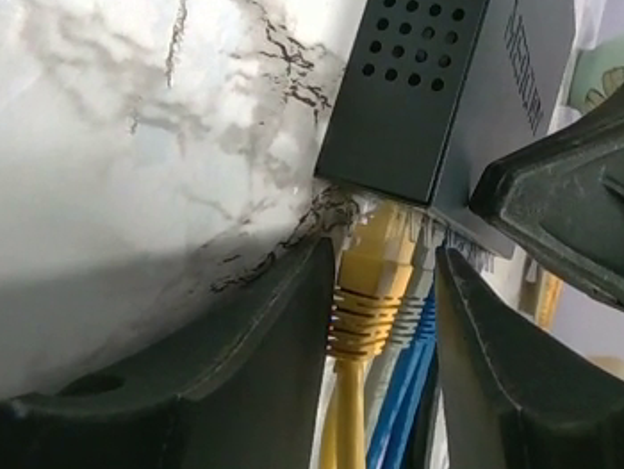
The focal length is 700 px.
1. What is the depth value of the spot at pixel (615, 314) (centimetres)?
75.9cm
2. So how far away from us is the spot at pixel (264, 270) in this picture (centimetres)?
13.4cm
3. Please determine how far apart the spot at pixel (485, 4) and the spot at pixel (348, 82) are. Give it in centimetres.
3.2cm
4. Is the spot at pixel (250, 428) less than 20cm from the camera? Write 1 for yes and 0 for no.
1
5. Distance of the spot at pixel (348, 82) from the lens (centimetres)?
14.1cm
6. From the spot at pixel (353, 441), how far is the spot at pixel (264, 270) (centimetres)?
4.4cm
